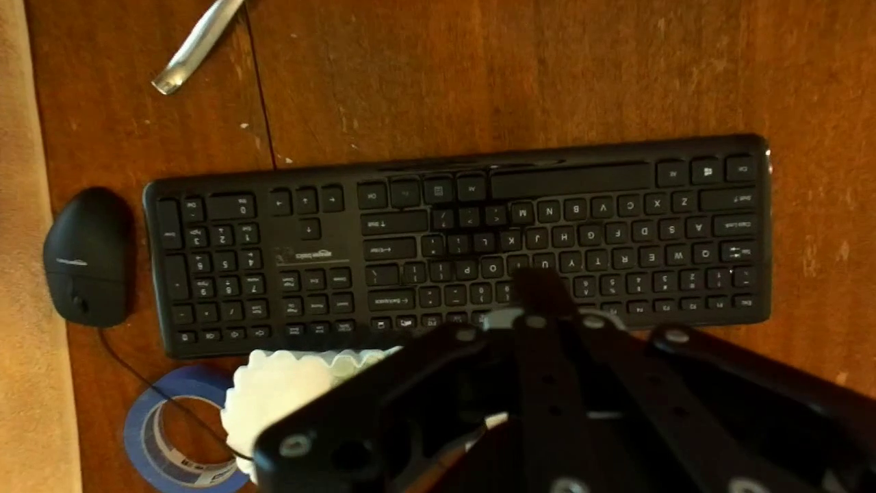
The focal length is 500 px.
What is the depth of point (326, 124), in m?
0.365
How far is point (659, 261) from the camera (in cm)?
35.8
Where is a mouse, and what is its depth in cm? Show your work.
Location: (89, 257)
Edges: (86, 325), (91, 188)
Size in pixels = √((91 − 86)² + (325 − 188)²) = 137 px
Actual size ≈ 10.4 cm
Depth = focal length × actual size / size in pixels = 500 × 10.4 / 137 = 38.0 cm
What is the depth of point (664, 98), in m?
0.355
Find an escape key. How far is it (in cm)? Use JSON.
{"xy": [747, 302], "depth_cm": 36.1}
